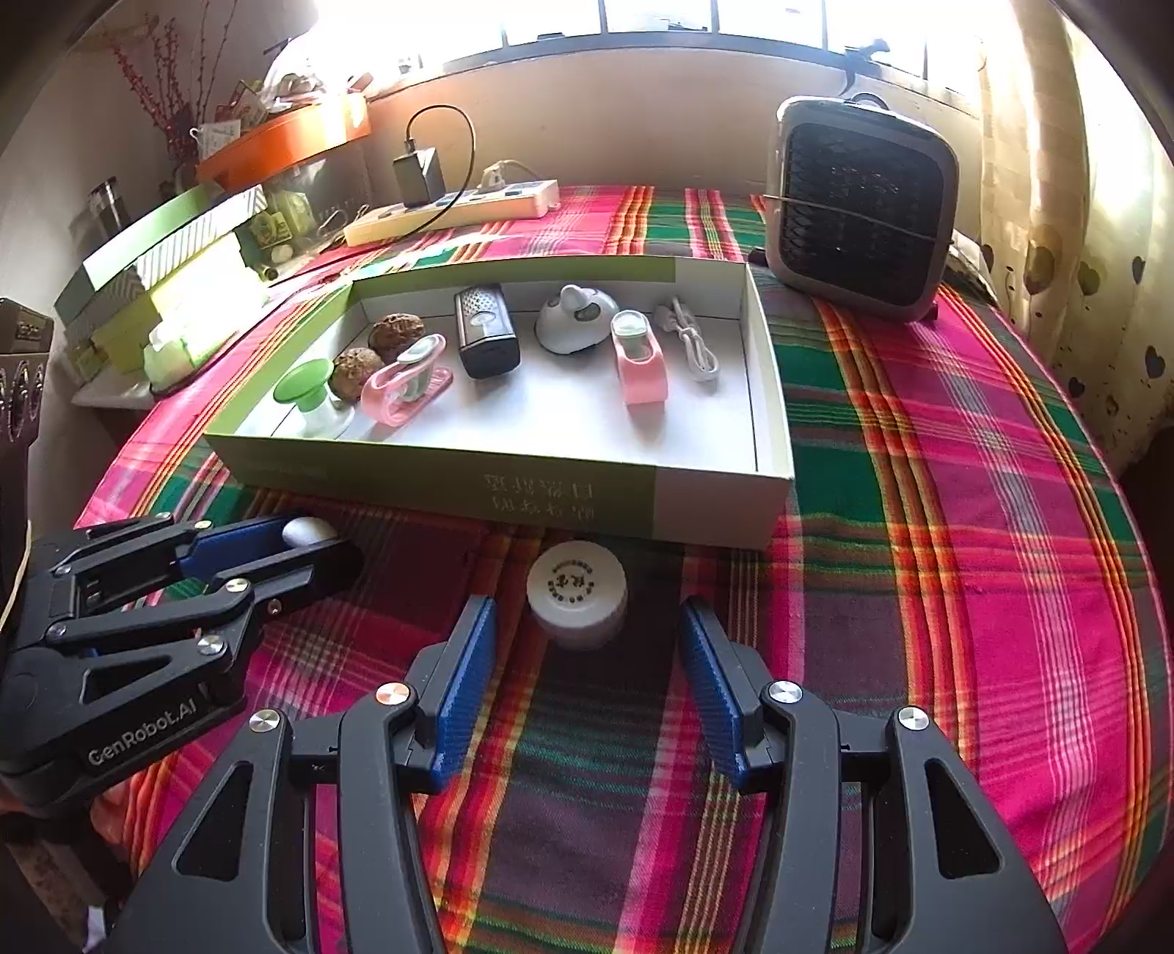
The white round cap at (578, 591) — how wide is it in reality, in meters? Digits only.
0.03
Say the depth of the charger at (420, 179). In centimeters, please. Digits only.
38
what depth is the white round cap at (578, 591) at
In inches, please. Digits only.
5
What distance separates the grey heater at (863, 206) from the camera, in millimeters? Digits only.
177
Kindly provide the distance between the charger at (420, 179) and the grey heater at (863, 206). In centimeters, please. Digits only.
43
